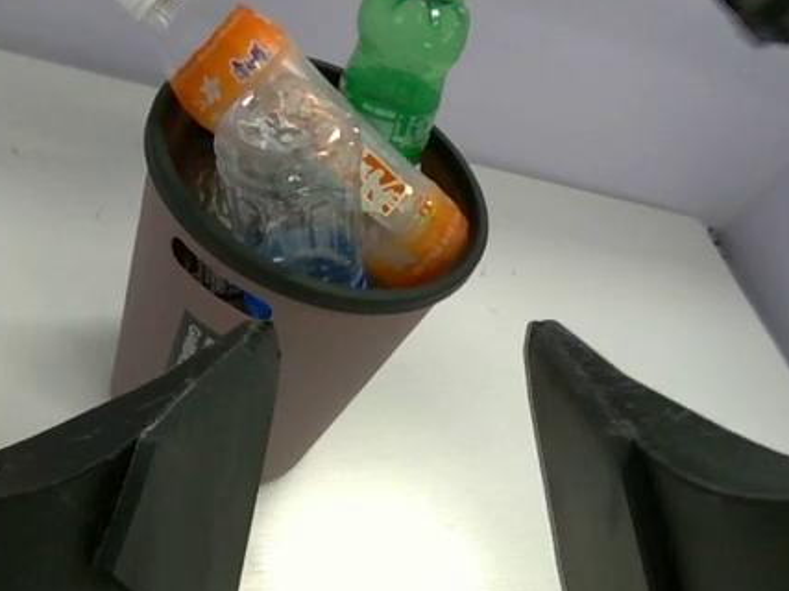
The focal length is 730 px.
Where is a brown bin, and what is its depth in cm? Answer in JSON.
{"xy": [196, 281], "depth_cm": 34.8}
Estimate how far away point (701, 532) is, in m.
0.057
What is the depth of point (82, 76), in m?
0.710
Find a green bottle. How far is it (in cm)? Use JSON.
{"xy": [414, 24], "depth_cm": 38.0}
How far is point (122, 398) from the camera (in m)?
0.102
